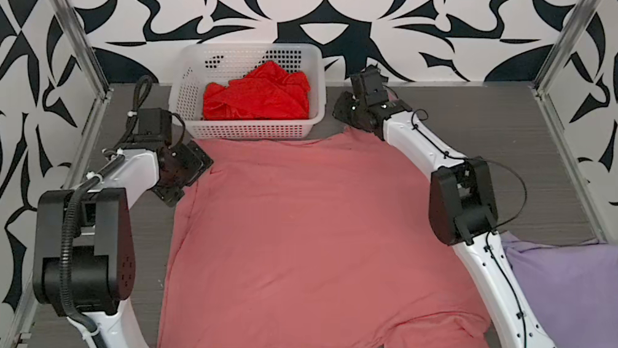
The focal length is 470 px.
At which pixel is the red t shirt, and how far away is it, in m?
(269, 90), 1.143 m
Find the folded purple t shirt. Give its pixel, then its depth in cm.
(588, 294), 86.1 cm
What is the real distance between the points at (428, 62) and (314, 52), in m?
0.31
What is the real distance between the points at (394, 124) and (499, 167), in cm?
20.8
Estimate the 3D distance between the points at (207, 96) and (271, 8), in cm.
27.0
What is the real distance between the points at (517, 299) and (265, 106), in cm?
67.3
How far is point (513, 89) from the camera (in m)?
1.25
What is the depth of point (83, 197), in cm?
54.7
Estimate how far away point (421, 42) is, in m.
1.19
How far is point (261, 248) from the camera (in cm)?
94.2
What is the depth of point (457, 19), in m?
1.15
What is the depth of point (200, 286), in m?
0.89
